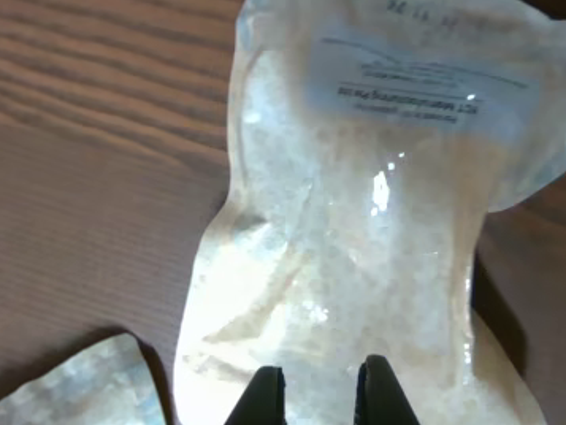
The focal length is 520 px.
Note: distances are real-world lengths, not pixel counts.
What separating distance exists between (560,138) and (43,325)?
0.781ft

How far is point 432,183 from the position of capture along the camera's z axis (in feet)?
0.536

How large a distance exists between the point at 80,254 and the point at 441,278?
16.5cm

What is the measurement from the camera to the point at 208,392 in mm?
222

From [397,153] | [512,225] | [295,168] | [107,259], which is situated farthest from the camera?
[107,259]

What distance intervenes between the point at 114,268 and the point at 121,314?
22 millimetres

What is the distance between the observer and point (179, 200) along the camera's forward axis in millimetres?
232

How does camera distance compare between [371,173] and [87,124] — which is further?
[87,124]

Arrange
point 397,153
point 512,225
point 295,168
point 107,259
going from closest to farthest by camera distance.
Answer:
point 397,153
point 295,168
point 512,225
point 107,259

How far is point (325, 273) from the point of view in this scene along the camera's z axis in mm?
190

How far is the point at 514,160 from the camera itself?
165mm

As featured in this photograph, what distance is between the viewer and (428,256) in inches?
6.62

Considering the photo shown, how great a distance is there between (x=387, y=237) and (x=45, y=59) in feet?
0.562

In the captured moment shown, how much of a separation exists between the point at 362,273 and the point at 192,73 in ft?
0.371

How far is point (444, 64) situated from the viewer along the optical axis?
0.162m

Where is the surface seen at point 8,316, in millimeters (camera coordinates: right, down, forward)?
(-135, 51, 253)

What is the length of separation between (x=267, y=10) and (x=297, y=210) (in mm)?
73

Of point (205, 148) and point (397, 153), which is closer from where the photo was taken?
point (397, 153)

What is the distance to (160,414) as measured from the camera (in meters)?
0.233

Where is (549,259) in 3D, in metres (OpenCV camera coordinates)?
(0.112, 0.020, 0.215)

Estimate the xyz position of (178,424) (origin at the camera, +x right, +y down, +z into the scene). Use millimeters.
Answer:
(-50, 101, 246)

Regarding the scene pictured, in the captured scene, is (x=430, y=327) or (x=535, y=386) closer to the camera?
(x=430, y=327)

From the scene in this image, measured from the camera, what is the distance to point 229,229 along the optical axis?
0.203m
